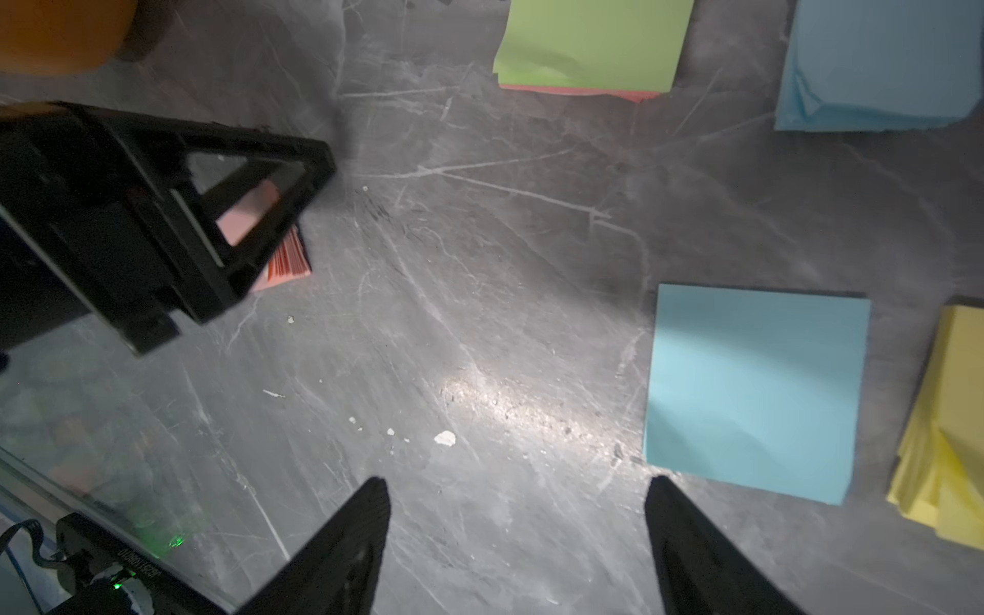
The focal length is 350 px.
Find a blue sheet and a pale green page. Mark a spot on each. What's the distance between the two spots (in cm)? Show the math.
Blue sheet: at (756, 357), depth ≈ 14.6 cm
Pale green page: at (572, 43), depth ≈ 14.4 cm
Gap in the image plane ≈ 14.5 cm
Depth gap = 14.6 - 14.4 = 0.2 cm
Distance = √(gap in the image plane² + depth gap²) = √(14.5² + 0.2²) = 14.5 cm
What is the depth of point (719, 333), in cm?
14.9
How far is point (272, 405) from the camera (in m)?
0.23
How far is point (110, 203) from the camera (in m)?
0.11
